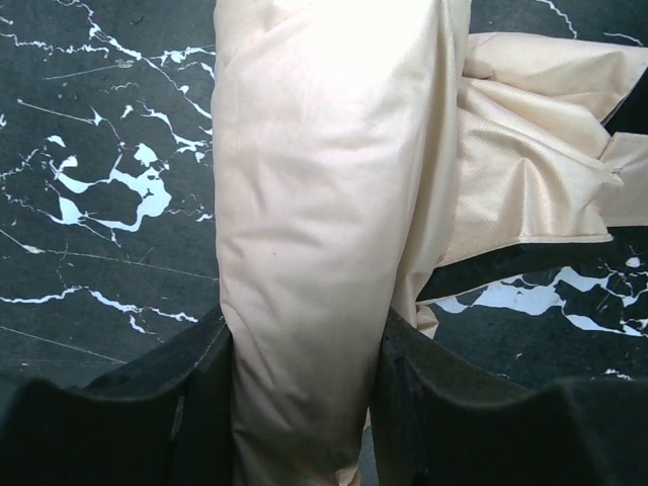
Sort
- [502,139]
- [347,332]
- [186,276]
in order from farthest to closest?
[186,276]
[502,139]
[347,332]

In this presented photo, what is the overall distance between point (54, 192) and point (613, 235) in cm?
19.5

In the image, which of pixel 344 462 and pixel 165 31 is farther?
pixel 165 31

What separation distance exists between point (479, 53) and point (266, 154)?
0.084m

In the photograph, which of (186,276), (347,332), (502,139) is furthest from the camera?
(186,276)

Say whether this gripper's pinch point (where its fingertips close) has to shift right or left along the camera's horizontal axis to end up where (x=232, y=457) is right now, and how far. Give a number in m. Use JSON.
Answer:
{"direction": "left", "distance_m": 0.018}

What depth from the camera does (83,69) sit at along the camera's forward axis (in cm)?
14.3

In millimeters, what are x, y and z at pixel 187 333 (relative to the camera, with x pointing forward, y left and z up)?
(103, 32, -22)

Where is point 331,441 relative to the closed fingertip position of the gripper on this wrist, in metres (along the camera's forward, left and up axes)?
(-0.039, -0.008, -0.031)

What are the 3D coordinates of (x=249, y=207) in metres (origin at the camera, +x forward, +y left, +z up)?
(0.101, 0.017, 0.008)

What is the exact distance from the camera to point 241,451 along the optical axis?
10.8 cm

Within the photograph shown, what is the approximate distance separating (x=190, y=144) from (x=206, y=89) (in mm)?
19

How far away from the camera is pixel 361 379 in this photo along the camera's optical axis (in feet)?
0.350

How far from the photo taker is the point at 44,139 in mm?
146

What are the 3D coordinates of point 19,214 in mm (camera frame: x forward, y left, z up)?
(150, 107, 10)

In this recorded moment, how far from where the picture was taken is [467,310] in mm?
157

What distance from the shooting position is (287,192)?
9.6cm

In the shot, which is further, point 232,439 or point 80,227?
point 80,227

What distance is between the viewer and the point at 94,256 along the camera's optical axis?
0.500ft

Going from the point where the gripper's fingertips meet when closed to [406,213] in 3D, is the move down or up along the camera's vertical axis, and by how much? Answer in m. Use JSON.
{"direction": "up", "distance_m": 0.026}

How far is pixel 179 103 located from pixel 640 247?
0.167 m

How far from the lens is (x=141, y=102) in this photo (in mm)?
145

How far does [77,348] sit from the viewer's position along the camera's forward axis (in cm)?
15.7

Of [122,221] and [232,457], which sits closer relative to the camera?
[232,457]

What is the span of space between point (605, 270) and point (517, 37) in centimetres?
8.6

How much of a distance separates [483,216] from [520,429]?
0.095m

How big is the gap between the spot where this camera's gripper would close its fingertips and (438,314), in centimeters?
4.8
